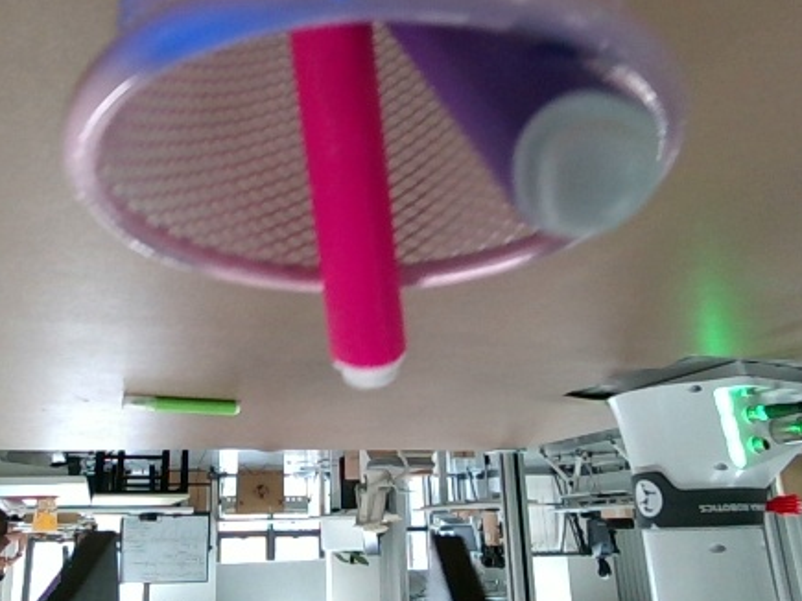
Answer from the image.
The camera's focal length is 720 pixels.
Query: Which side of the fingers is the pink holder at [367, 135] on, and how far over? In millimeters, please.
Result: right by 18
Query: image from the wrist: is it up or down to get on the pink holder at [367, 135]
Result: up
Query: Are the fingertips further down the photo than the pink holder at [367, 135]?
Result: yes
